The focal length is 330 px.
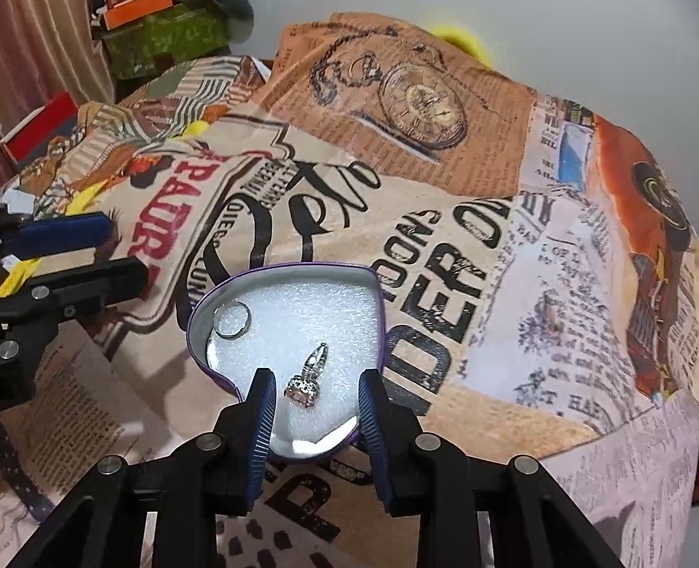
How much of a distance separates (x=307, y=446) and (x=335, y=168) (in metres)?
0.24

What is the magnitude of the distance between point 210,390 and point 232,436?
103 mm

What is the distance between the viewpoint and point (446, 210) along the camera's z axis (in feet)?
0.75

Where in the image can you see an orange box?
(138, 6)

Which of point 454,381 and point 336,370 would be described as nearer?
point 336,370

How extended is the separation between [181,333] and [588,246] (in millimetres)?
326

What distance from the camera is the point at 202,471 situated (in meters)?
0.06

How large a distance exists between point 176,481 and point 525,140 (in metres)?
0.56

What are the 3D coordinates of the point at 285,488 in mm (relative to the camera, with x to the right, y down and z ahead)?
(-29, 99, 136)

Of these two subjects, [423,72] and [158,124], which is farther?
[158,124]

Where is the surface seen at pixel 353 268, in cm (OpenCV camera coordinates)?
(0.2, -0.8, 16.9)

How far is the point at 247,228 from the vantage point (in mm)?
209

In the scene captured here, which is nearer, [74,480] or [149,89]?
[74,480]

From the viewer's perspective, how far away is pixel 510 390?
0.541 feet

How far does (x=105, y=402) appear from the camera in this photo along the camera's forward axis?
0.14 meters

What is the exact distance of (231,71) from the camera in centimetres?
71.5

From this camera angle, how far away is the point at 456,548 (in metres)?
0.04

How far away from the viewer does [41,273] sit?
0.21m
